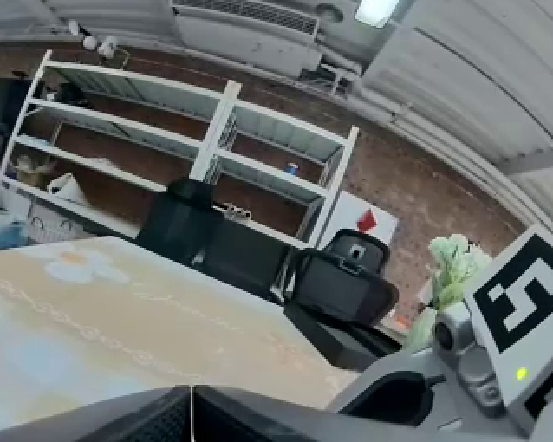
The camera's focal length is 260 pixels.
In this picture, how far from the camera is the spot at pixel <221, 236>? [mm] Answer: 1622
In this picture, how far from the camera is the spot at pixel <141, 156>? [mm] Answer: 2448
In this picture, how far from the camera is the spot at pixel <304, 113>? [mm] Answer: 2695
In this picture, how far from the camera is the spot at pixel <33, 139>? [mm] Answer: 1769
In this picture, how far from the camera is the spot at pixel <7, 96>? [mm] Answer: 1858
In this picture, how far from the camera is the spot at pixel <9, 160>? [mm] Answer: 1689
